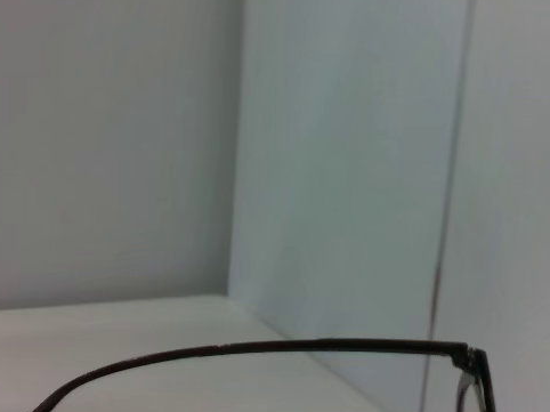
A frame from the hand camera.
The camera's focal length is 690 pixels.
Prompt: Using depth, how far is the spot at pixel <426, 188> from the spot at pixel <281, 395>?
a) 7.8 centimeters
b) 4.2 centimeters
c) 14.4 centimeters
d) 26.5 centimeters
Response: d

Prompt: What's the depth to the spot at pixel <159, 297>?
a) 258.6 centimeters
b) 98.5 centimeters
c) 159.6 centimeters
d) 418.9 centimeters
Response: b

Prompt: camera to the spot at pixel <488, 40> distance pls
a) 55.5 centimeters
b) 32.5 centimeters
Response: a

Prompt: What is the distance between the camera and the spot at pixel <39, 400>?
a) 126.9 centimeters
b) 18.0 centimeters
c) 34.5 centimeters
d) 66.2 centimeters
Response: d

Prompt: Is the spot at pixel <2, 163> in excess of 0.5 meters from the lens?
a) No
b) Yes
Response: b

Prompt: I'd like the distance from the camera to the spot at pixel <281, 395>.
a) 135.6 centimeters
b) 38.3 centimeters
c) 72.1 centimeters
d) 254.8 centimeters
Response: c

